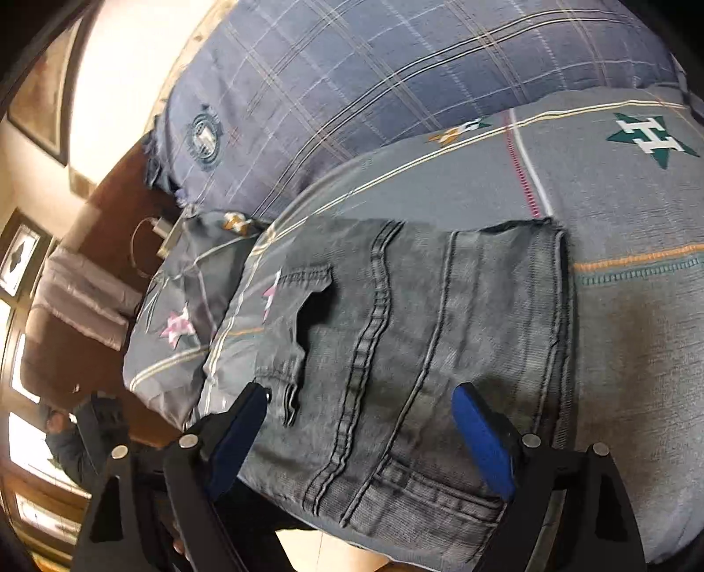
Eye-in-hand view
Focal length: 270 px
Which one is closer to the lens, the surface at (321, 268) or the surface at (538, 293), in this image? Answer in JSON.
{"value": "surface at (538, 293)"}

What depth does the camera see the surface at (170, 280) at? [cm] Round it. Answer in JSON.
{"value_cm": 49}

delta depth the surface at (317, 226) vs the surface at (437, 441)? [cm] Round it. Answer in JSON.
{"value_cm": 12}

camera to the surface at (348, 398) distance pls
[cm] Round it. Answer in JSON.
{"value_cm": 15}

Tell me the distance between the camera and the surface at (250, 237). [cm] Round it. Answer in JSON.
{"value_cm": 59}

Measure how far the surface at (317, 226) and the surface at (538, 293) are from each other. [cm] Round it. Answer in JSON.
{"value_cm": 19}

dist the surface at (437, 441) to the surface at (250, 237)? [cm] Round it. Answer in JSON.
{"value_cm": 60}

